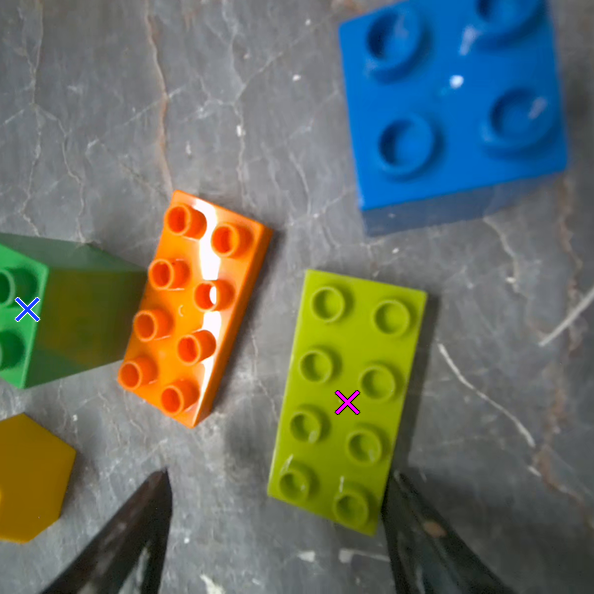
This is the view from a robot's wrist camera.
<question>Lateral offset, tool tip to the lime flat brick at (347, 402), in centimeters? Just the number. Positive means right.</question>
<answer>1.7</answer>
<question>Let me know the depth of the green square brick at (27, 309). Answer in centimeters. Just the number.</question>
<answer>8.5</answer>
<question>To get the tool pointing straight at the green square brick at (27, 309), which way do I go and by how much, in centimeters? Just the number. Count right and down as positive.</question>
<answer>-6.6, -4.7</answer>
